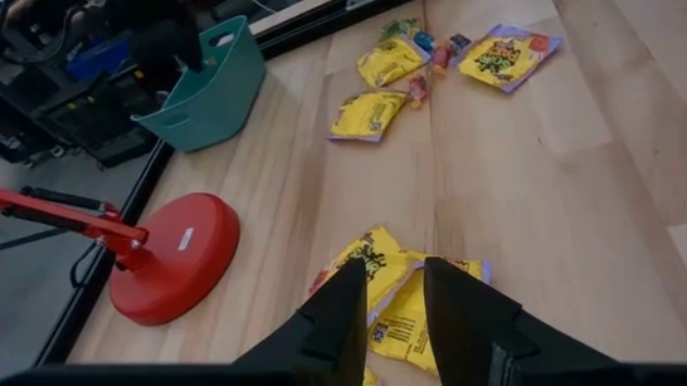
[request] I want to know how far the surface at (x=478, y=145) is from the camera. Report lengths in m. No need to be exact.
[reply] 0.35m
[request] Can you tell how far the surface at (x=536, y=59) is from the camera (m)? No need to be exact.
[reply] 0.37m
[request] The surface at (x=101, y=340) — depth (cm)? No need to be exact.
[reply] 41cm
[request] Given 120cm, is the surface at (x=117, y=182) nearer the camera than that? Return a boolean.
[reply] false
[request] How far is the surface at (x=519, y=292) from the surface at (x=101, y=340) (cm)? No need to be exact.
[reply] 40cm
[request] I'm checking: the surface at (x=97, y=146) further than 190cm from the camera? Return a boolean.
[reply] true
